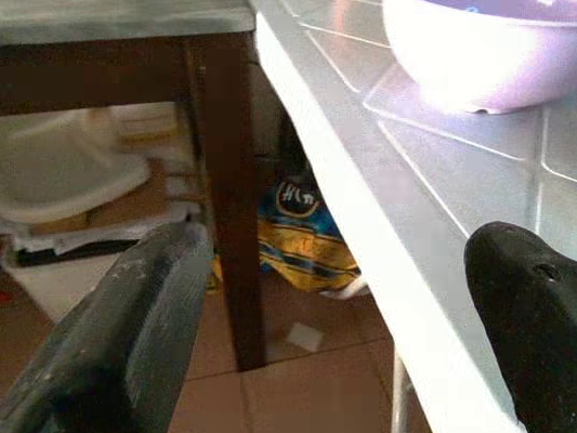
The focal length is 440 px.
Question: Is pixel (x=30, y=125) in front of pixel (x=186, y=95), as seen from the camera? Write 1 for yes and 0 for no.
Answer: 0

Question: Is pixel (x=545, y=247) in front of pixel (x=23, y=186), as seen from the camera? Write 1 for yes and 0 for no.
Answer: 1

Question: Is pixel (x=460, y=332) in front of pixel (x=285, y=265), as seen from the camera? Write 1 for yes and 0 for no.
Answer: 1

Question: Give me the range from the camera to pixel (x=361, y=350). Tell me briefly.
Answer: Somewhere near 37.2 in.

